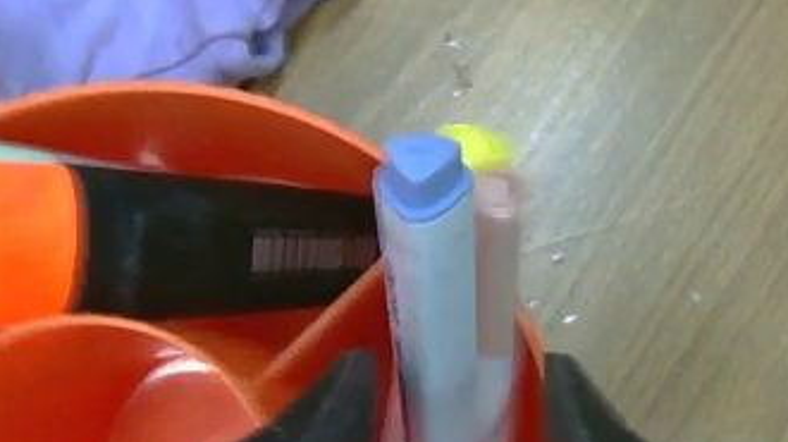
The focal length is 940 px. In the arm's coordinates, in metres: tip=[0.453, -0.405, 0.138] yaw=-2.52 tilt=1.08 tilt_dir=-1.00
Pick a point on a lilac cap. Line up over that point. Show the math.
Lilac cap: at (426, 175)
Where the gripper would land: (458, 375)
Error right in the picture: about -0.007 m
Error up in the picture: about 0.023 m
Picture right, in the arm's axes = (cos(yaw), sin(yaw)) = (cos(-2.52), sin(-2.52)) = (-0.813, -0.582)
Picture up, in the arm's axes = (-sin(yaw), cos(yaw)) = (0.582, -0.813)
Move = error right * picture right + error up * picture up = -0.007 * (-0.813, -0.582) + 0.023 * (0.582, -0.813) = (0.019, -0.015) m
Target = tip + move = (0.453, -0.405) + (0.019, -0.015) = (0.472, -0.420) m
Distance to move = sqrt(0.019^2 + (-0.015)^2) = 0.024 m
Already lined up (within 0.02 m)? 0.024 >= 0.02, so no
